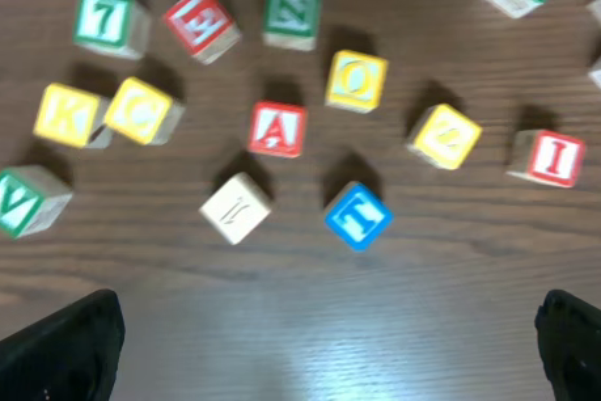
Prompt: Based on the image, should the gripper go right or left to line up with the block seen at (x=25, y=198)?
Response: left

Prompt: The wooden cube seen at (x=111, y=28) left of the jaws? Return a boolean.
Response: true

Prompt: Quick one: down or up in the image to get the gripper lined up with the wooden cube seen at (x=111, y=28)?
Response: up

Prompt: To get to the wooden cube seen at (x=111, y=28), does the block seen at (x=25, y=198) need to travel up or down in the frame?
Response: up

